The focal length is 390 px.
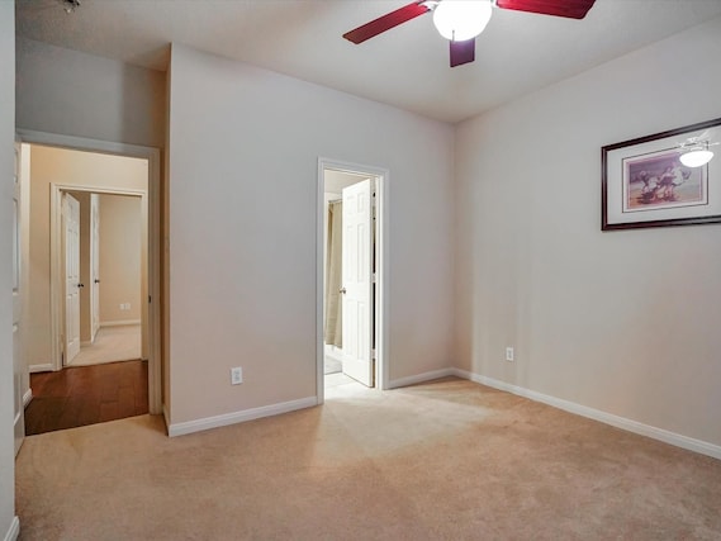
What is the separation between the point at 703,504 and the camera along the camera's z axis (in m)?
1.84

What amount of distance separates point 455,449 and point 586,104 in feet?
8.96

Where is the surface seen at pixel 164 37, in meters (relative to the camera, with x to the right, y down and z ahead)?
(-1.28, -1.53, 2.60)

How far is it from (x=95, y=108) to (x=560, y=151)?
3547 mm

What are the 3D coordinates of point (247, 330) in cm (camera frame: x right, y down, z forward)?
(-85, 45, 299)

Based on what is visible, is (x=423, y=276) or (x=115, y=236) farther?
(x=115, y=236)

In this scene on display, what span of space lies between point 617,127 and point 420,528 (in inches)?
115

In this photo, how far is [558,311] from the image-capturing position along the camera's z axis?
3.15m

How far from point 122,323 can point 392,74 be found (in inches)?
277

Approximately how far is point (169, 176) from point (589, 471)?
3.22 meters

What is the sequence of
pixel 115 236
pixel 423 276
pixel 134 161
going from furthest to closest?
pixel 115 236 > pixel 134 161 > pixel 423 276

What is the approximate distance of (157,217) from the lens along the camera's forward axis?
3101 millimetres

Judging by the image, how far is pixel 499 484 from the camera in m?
2.05

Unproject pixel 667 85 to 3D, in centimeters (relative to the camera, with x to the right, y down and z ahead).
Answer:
(204, -123, 249)

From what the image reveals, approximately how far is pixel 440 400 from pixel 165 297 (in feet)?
7.73

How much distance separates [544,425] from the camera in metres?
2.80

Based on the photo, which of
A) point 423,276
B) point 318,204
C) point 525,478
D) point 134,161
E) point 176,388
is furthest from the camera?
point 134,161

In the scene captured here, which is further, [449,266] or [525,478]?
[449,266]

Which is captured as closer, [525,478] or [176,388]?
[525,478]

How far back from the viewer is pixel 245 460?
2358 millimetres

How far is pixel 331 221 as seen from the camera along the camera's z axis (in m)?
5.10

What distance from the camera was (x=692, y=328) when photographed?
2.37 meters

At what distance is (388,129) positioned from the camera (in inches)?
143
